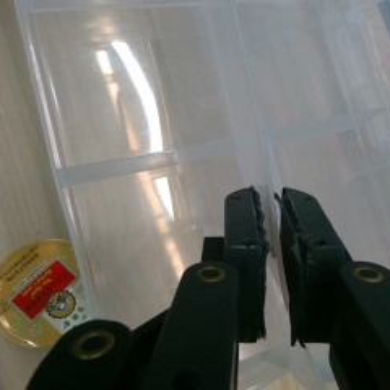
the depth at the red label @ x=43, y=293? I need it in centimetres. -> Roughly 23.8 cm
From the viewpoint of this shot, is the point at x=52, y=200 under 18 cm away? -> No
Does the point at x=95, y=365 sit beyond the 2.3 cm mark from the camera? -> Yes
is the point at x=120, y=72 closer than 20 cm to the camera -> No
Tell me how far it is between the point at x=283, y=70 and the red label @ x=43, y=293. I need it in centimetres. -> Roughly 27.5 cm
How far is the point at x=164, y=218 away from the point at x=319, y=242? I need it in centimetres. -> Roughly 22.2 cm
